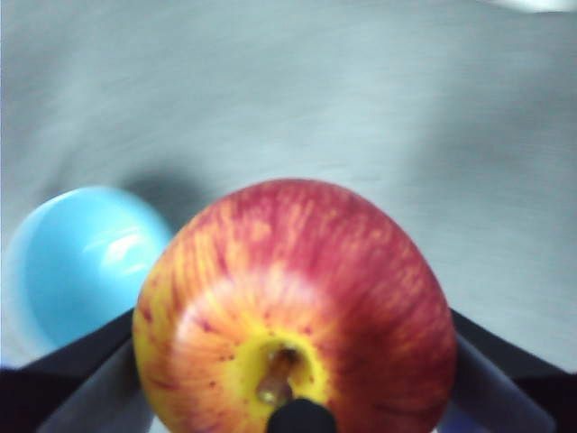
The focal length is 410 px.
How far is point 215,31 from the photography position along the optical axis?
31.2 centimetres

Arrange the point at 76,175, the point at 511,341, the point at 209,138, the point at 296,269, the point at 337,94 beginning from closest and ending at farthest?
the point at 296,269, the point at 511,341, the point at 337,94, the point at 209,138, the point at 76,175

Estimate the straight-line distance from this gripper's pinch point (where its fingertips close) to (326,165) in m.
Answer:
0.167

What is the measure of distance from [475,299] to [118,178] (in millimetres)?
280

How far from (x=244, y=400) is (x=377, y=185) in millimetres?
217

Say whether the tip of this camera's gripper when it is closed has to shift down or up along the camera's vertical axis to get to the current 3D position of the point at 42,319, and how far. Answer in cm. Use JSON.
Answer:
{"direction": "down", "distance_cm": 4.8}

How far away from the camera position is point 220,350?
3.00 inches

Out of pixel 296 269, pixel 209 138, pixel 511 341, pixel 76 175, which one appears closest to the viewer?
pixel 296 269

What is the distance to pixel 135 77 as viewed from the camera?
1.078 feet

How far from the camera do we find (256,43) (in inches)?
11.95

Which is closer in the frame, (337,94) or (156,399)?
(156,399)

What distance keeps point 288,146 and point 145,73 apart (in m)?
0.134

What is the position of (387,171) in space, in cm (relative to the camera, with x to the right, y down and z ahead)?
(6.2, -3.0, 27.7)

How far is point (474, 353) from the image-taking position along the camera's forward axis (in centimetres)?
8.9

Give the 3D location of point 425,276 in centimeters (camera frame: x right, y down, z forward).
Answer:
(2.6, 1.2, 8.1)

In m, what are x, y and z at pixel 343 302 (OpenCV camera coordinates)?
(0.009, 0.016, 0.073)

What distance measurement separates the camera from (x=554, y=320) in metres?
0.250

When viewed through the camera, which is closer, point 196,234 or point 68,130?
point 196,234

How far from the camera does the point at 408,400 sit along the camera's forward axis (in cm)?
7.8

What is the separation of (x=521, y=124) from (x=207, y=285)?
252 millimetres

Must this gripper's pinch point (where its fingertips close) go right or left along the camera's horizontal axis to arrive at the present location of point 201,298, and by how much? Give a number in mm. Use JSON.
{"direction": "left", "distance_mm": 17}

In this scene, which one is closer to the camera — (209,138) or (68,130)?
(209,138)

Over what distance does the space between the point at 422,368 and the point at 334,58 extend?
253mm

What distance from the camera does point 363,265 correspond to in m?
0.074

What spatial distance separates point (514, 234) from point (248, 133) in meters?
0.194

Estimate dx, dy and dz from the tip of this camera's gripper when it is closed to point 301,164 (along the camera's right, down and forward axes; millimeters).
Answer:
(4, -62, 159)

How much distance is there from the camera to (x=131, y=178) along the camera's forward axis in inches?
12.86
